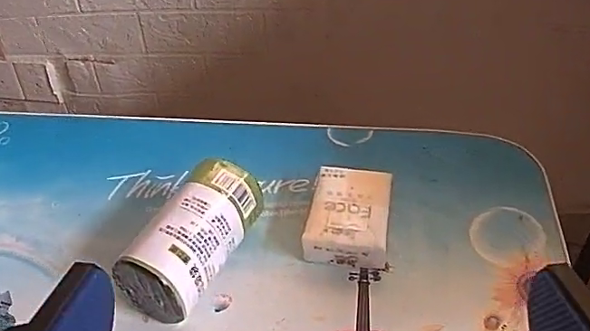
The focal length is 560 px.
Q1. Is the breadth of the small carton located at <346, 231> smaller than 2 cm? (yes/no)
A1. No

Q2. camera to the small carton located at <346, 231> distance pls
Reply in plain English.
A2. 31.2 cm, roughly.

